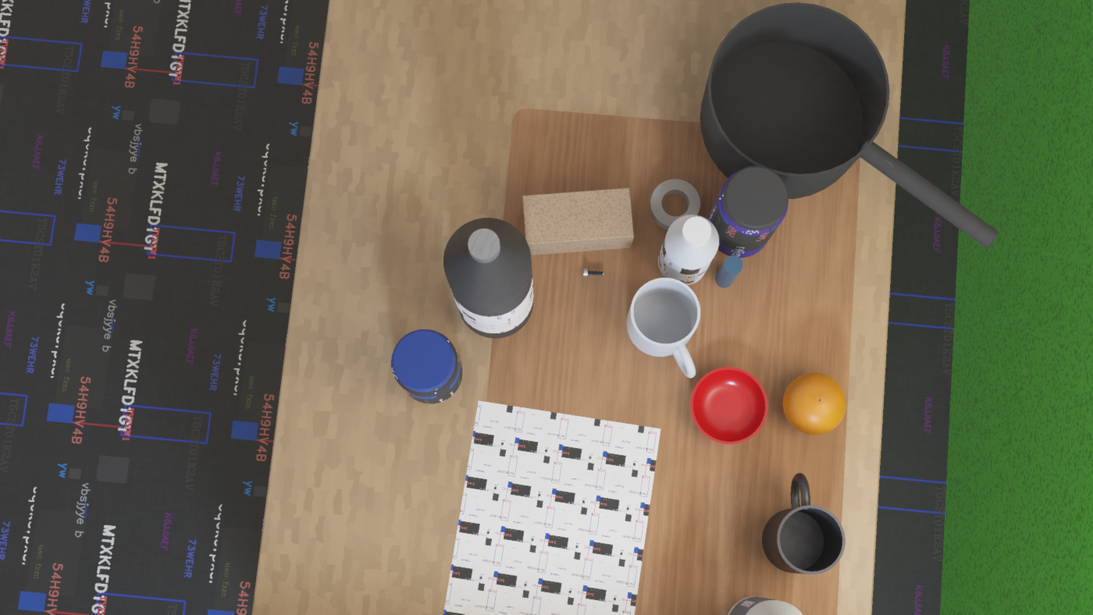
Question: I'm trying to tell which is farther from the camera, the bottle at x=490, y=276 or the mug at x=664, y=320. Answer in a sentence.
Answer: The mug is the more distant one.

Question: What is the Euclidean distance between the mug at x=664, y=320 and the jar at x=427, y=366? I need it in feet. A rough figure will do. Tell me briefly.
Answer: approx 1 foot

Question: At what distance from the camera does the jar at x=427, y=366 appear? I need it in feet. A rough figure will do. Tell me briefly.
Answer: About 5 feet from the camera.

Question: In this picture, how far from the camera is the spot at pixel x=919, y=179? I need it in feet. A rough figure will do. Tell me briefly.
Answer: Around 5 feet.

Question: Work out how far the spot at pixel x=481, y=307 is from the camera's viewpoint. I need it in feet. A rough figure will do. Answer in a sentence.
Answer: Its depth is about 5 feet.

